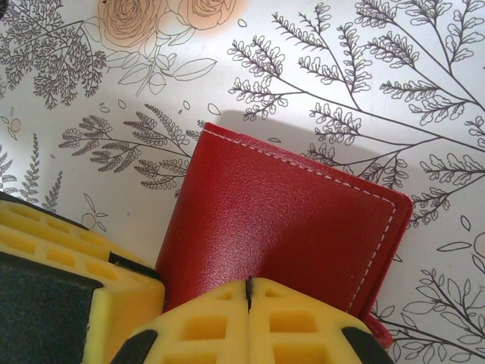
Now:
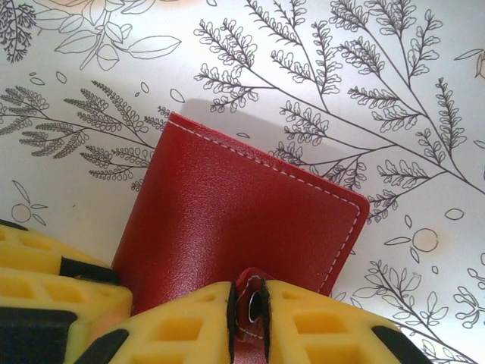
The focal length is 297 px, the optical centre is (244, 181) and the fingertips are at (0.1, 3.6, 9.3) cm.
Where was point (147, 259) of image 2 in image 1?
[182, 258]
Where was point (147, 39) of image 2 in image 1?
[188, 64]
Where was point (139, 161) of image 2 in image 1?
[181, 170]
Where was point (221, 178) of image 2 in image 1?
[250, 179]
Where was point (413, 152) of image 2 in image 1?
[463, 143]
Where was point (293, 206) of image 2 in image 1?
[320, 202]
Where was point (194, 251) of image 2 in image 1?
[226, 250]
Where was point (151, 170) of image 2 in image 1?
[187, 175]
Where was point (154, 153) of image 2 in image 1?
[191, 160]
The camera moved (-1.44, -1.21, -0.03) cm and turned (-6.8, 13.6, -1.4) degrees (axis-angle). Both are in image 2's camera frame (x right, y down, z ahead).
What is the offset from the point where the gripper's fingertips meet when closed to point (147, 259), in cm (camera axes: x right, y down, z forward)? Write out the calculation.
In image 1: (182, 258)
Lens distortion: small
Without the rotation = (182, 258) rotated by (6.8, -13.6, 1.4) degrees = (104, 223)
Disparity in x = 104 - 147 = -43 px
Pixels from centre = 104 - 244 = -140 px
Depth = (focal length * move right - pixels from centre * move ahead) / disparity = (297 * (-1.44) - (-140) * (-0.03)) / (-43) = (-427.68 - 4.2) / (-43) = -431.88 / (-43) = 10.0 cm
Right of the camera = (x - centre x) * depth / focal length = (147 - 244) * 10.0 / 297 = -3.3 cm
Down from the camera = (y - centre y) * depth / focal length = (259 - 181) * 10.0 / 297 = 2.6 cm
Offset = (right, down, depth) - fingertips = (-3.3, 2.6, 10.0) - (0.1, 3.6, 9.3) = (-3.4, -1.0, 0.7) cm
Would the fingertips close on that exact spot? maybe
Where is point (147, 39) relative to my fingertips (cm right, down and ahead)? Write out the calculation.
In image 1: (188, 64)
Lens distortion: small
Without the rotation = (188, 64) rotated by (6.8, -13.6, 1.4) degrees = (108, 7)
Disparity in x = 108 - 147 = -39 px
Pixels from centre = 108 - 244 = -136 px
Depth = (focal length * move right - pixels from centre * move ahead) / disparity = (297 * (-1.44) - (-136) * (-0.03)) / (-39) = (-427.68 - 4.08) / (-39) = -431.76 / (-39) = 11.1 cm
Right of the camera = (x - centre x) * depth / focal length = (147 - 244) * 11.1 / 297 = -3.6 cm
Down from the camera = (y - centre y) * depth / focal length = (39 - 181) * 11.1 / 297 = -5.3 cm
Offset = (right, down, depth) - fingertips = (-3.6, -5.3, 11.1) - (0.1, 3.6, 9.3) = (-3.7, -8.9, 1.8) cm
Would the fingertips close on that exact spot? no
